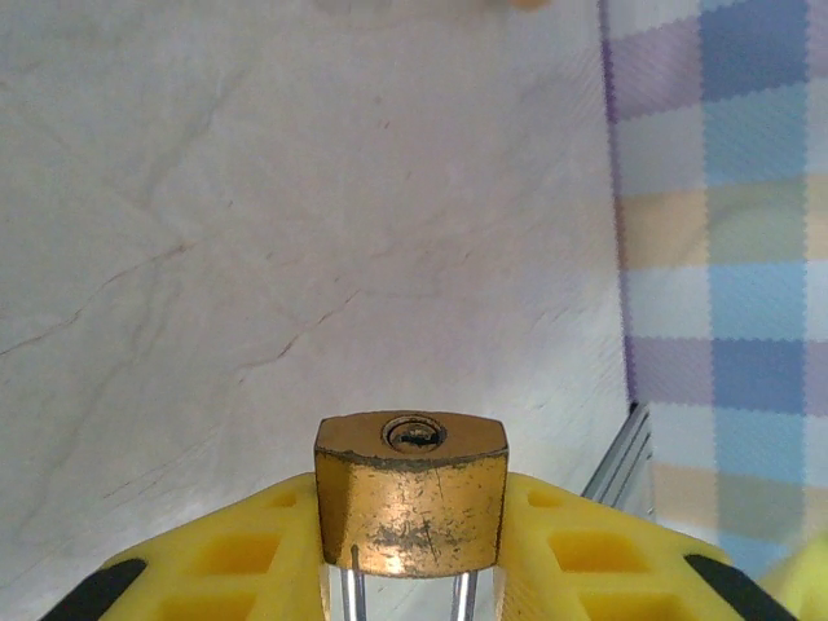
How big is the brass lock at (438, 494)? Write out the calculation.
Actual span ≈ 2.9 cm
Edges: (318, 494), (503, 494)
Apparent span = 503 - 318 = 185 px
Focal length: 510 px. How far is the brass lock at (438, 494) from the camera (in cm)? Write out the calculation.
Distance = focal length * actual span / apparent span = 510 * 2.9 / 185 = 8.0 cm
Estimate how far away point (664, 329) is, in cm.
61.9
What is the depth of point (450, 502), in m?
0.07
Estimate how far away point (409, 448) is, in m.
0.08
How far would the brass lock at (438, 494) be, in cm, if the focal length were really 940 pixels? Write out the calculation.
Distance = focal length * actual span / apparent span = 940 * 2.9 / 185 = 14.7 cm
